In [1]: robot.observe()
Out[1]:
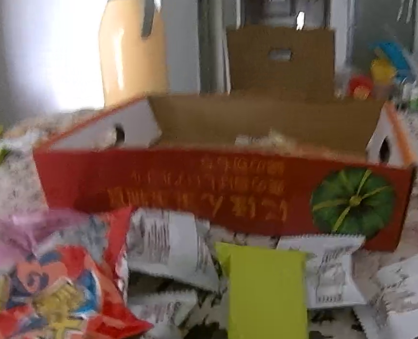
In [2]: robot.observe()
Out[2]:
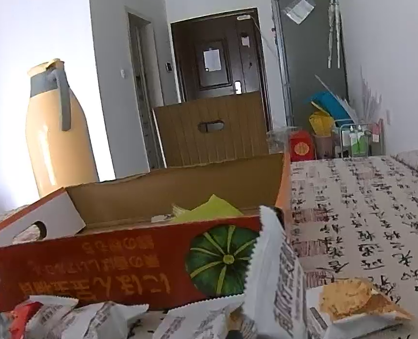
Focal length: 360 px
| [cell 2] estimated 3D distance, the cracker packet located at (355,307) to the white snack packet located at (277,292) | 5.0 in. |
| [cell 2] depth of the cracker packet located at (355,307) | 7.5 in. |
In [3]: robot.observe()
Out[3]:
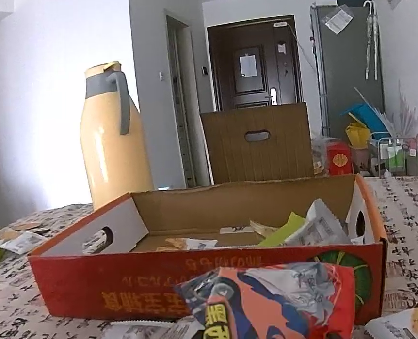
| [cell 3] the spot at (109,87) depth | 27.5 in. |
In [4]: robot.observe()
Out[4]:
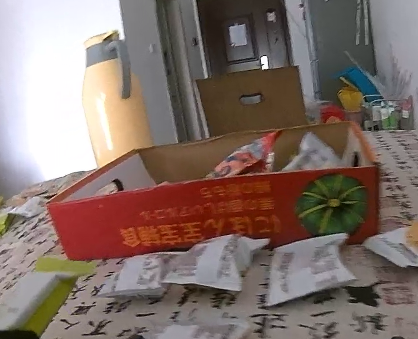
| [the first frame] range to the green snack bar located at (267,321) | 4.9 in. |
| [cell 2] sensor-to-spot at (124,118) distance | 129.5 in. |
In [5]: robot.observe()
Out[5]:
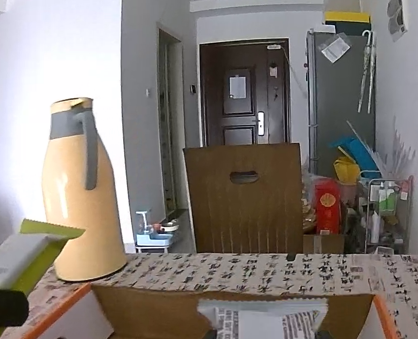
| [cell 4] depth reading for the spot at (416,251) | 9.1 in. |
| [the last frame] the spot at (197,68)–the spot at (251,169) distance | 153.4 in. |
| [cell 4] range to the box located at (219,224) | 12.0 in. |
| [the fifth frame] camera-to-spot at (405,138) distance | 75.5 in. |
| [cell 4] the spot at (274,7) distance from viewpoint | 177.0 in. |
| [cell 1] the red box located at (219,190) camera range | 10.2 in. |
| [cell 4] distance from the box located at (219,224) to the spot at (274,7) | 190.5 in. |
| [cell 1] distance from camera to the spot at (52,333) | 4.5 in. |
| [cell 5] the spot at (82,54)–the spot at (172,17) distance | 56.7 in. |
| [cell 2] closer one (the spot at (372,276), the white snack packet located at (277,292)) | The white snack packet located at (277,292). |
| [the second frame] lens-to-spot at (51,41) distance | 109.9 in. |
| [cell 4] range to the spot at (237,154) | 15.6 in. |
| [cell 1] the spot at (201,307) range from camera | 8.0 in. |
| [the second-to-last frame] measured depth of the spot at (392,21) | 80.6 in. |
